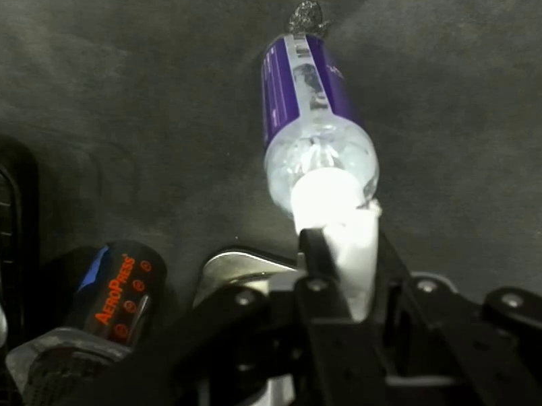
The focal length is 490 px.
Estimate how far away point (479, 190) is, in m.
0.366
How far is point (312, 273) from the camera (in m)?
0.134
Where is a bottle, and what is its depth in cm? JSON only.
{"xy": [319, 155], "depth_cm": 18.1}
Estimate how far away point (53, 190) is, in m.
0.396
